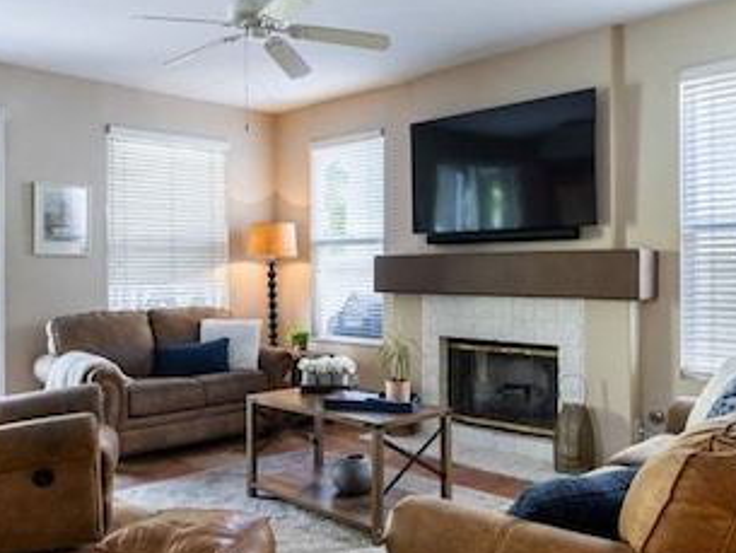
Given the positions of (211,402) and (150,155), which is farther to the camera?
(150,155)

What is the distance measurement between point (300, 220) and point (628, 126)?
115 inches

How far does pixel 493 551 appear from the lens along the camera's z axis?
163 cm

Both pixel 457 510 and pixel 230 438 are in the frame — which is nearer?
pixel 457 510

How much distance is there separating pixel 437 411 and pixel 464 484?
2.92 feet

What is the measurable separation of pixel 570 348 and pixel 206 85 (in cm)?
334

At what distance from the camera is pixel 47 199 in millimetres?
5127

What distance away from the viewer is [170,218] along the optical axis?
5.94 meters

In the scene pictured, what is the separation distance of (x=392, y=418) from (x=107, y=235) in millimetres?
3215

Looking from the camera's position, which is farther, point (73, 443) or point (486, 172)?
point (486, 172)

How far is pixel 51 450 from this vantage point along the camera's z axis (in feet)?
9.39

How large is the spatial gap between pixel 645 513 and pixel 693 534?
0.10 metres

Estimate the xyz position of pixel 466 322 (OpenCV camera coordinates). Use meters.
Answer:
(0.68, 0.33, 5.17)

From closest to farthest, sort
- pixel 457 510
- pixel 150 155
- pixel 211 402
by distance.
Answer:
pixel 457 510
pixel 211 402
pixel 150 155

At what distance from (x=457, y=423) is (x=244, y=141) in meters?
3.07

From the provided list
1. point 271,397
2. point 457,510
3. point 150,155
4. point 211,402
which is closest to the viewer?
point 457,510

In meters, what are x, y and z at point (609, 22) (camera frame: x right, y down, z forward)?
(1.40, -1.48, 4.45)

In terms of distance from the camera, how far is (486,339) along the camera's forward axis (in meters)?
5.09

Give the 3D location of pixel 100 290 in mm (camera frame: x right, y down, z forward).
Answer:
(-2061, 114, 5468)

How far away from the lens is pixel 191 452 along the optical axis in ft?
15.6

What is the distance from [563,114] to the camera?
4.61 meters

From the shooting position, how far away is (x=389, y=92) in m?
5.78

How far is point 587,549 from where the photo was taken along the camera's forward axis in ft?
5.03
